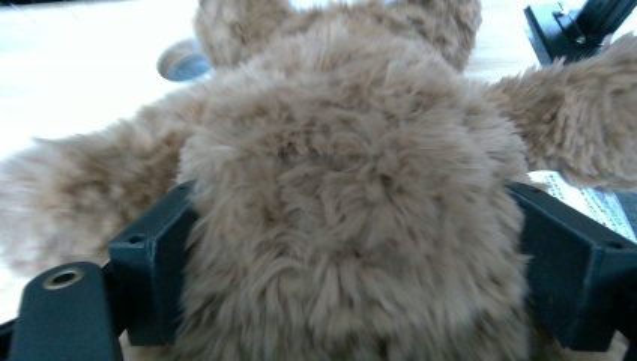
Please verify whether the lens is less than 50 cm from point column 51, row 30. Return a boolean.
true

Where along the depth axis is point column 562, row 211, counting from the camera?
The camera is 7.5 cm from point column 562, row 211.

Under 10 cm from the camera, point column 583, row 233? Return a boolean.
true

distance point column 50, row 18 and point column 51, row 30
They're about 1.9 cm apart.

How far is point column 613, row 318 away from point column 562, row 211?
Somewhere around 2.3 cm.

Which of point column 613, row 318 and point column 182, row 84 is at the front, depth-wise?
That would be point column 613, row 318.

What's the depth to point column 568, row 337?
6.8 cm.

